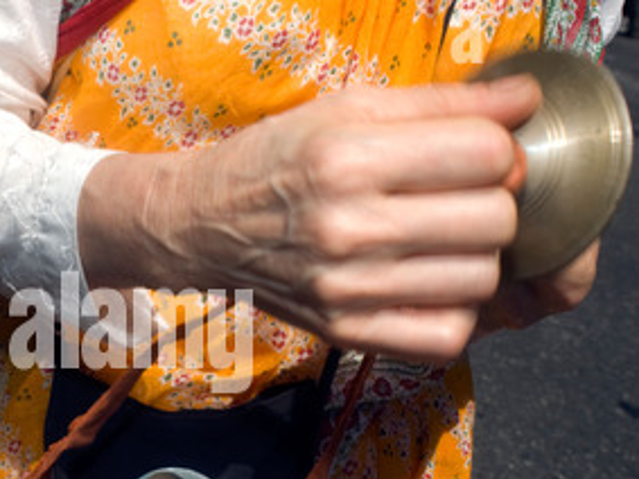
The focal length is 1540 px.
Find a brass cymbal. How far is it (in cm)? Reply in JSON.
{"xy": [567, 159], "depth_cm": 56.1}
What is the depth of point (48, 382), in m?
0.72
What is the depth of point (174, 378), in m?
0.68
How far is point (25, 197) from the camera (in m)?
0.62
